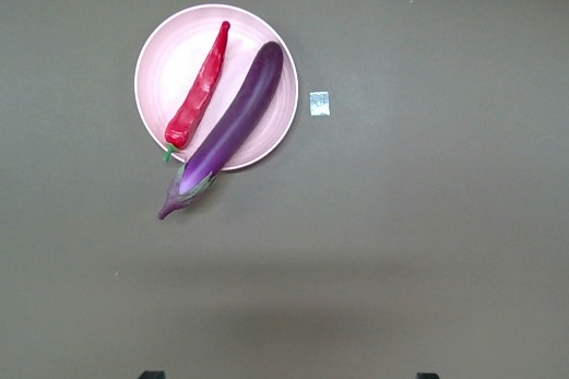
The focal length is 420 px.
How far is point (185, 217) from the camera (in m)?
0.555
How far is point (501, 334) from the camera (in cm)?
59.4
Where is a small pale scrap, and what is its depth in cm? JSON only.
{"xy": [319, 97], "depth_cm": 54.6}
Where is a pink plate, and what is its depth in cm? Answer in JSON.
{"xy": [176, 48], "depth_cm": 52.4}
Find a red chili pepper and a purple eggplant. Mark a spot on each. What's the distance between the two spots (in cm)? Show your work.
Red chili pepper: pixel (182, 125), depth ≈ 51.3 cm
Purple eggplant: pixel (196, 178), depth ≈ 49.5 cm
Difference in the image plane ≈ 7.0 cm
Depth difference = 51.3 - 49.5 = 1.8 cm
Distance = √(difference in the image plane² + depth difference²) = √(7.0² + 1.8²) = 7.2 cm
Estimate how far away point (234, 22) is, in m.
0.521
